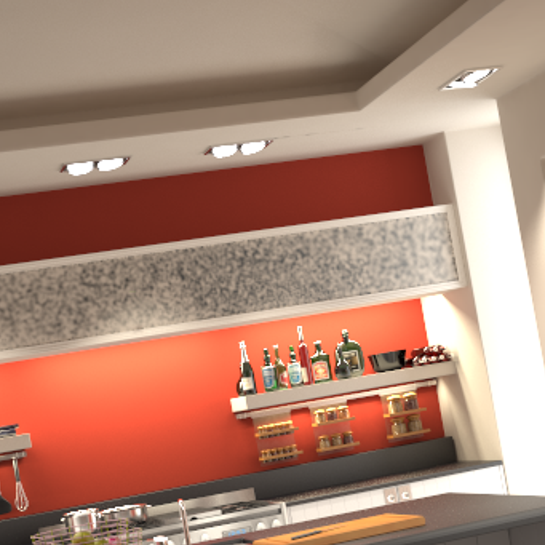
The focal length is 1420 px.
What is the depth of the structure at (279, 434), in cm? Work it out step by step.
Edge pixels: (271, 412), (280, 462)
Actual size ≈ 31.6 cm
Size in the image = √((280 − 271)² + (462 − 412)²) = 51 px
Depth = focal length × actual size ÷ size in the image = 1420 × 31.6 ÷ 51 = 879.8 cm
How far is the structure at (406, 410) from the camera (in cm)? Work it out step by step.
Edge pixels: (398, 386), (407, 440)
Actual size ≈ 34.8 cm
Size in the image = √((407 − 398)² + (440 − 386)²) = 55 px
Depth = focal length × actual size ÷ size in the image = 1420 × 34.8 ÷ 55 = 898.5 cm
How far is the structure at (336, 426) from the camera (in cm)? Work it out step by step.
Edge pixels: (329, 400), (338, 453)
Actual size ≈ 34.2 cm
Size in the image = √((338 − 329)² + (453 − 400)²) = 54 px
Depth = focal length × actual size ÷ size in the image = 1420 × 34.2 ÷ 54 = 899.3 cm
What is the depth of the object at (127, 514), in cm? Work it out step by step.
Edge pixels: (99, 514), (148, 514)
Actual size ≈ 28.7 cm
Size in the image = 148 − 99 = 49 px
Depth = focal length × actual size ÷ size in the image = 1420 × 28.7 ÷ 49 = 831.7 cm
